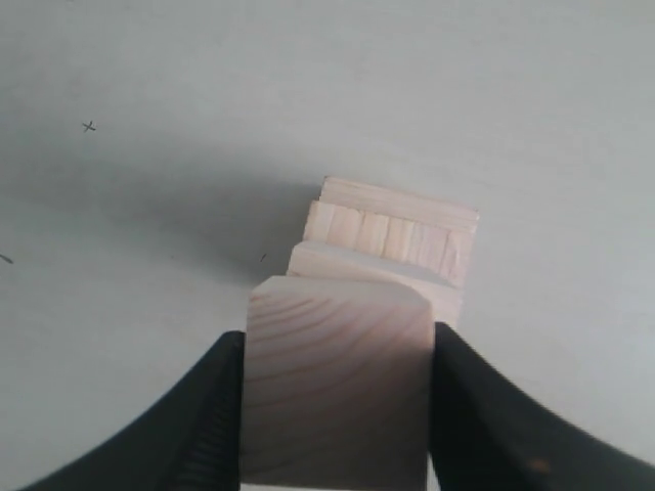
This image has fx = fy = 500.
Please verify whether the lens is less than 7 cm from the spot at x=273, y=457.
No
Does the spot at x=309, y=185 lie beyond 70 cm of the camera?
No
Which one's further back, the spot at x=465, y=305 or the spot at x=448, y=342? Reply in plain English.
The spot at x=465, y=305, it's more distant.
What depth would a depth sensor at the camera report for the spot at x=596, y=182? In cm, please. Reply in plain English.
Close to 32.1 cm.
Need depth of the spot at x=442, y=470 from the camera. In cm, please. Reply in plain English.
10.5 cm, roughly.
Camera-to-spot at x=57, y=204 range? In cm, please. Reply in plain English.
Roughly 34.2 cm.
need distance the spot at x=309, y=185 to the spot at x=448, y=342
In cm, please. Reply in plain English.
Approximately 23.4 cm.
